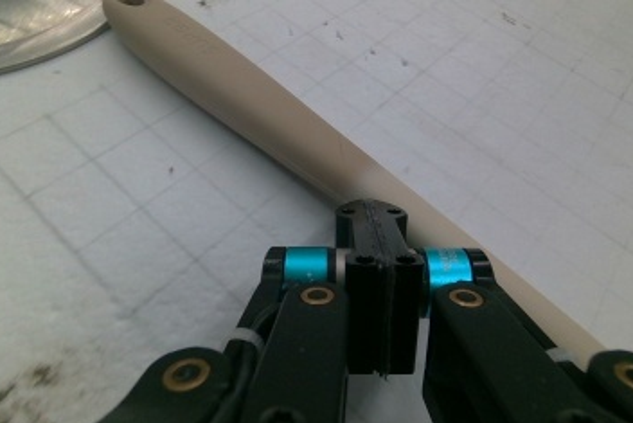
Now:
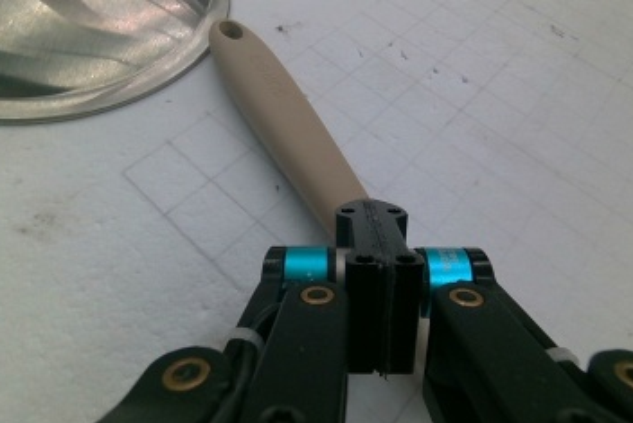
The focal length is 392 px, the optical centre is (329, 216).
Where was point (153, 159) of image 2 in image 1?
[25, 134]
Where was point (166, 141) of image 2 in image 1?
[45, 115]
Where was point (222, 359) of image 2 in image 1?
on the gripper
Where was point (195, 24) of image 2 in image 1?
out of view
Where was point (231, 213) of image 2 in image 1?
[109, 197]
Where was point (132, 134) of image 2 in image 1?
[4, 105]
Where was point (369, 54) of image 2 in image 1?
[300, 33]
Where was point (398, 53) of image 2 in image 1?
[333, 32]
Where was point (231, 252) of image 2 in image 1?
[101, 242]
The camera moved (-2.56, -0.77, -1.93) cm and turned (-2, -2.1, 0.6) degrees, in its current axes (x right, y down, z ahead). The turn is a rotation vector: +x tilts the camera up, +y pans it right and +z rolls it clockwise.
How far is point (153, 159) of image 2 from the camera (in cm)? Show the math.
Match in image 1: (25, 134)
Lens distortion: small
Corrected for the turn = (25, 134) rotated by (2, 2.1, -0.6) degrees = (44, 125)
Disparity in x = 44 − 153 = -109 px
Pixels from centre = 44 − 329 = -285 px
Depth = (focal length × move right − pixels from centre × move ahead) ÷ disparity = (392 × (-2.56) − (-285) × (-1.93)) ÷ (-109) = (-1003.52 − 550.05) ÷ (-109) = -1553.57 ÷ (-109) = 14.3 cm
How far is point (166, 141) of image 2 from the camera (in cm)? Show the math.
Match in image 1: (45, 115)
Lens distortion: small
Corrected for the turn = (45, 115) rotated by (2, 2.1, -0.6) degrees = (63, 106)
Disparity in x = 63 − 166 = -103 px
Pixels from centre = 63 − 329 = -266 px
Depth = (focal length × move right − pixels from centre × move ahead) ÷ disparity = (392 × (-2.56) − (-266) × (-1.93)) ÷ (-103) = (-1003.52 − 513.38) ÷ (-103) = -1516.9 ÷ (-103) = 14.7 cm
